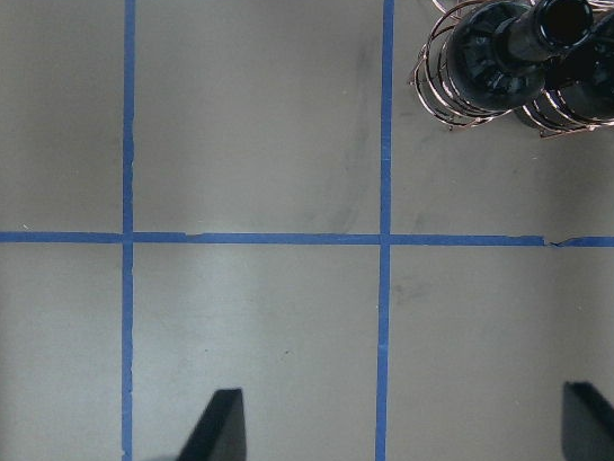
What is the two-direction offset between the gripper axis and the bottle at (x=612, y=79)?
14.8cm right / 12.2cm up
